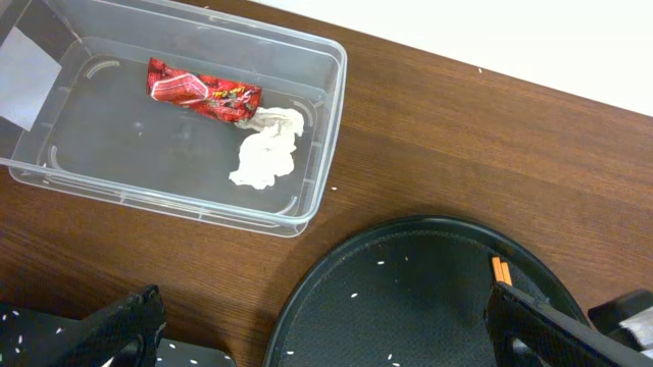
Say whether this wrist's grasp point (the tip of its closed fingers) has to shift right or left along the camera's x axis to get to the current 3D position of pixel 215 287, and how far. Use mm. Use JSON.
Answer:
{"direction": "left", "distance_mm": 117}

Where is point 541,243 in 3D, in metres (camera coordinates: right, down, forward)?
(0.264, 0.073, 0.407)

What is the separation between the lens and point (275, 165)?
0.367m

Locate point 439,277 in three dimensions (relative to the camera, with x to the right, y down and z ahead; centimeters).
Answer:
(12.6, 10.6, 37.5)

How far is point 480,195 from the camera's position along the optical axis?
0.416 metres

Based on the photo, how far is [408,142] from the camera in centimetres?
42.6

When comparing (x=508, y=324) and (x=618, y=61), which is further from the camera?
(x=618, y=61)

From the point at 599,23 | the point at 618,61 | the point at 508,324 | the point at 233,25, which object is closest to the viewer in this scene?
the point at 508,324

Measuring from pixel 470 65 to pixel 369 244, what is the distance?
0.996 ft

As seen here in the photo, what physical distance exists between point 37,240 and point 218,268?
187 millimetres

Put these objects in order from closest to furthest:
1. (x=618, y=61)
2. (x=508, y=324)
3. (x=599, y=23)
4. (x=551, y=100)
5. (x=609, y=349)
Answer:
(x=609, y=349) → (x=508, y=324) → (x=599, y=23) → (x=618, y=61) → (x=551, y=100)

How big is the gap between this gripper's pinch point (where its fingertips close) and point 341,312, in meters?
0.276

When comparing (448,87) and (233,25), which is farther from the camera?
(448,87)

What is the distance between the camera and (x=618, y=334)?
0.208 meters

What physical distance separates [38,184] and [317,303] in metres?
0.327

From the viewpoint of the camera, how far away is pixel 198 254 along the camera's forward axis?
1.161 ft

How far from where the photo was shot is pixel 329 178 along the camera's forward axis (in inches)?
15.70

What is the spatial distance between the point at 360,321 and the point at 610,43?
0.436 m

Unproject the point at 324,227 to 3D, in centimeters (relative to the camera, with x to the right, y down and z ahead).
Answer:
(-0.4, 5.0, 38.0)

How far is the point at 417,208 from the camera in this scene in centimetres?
40.0

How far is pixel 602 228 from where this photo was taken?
423 mm

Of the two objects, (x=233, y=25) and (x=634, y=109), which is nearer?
(x=233, y=25)

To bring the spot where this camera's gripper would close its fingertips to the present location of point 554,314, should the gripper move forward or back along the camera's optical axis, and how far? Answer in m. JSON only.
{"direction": "back", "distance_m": 0.024}

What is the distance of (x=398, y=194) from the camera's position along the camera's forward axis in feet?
1.321

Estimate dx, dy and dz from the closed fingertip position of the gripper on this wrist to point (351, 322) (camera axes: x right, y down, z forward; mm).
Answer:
(26, 113, 254)

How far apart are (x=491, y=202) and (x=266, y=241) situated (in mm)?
280

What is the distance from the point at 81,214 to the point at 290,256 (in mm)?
228
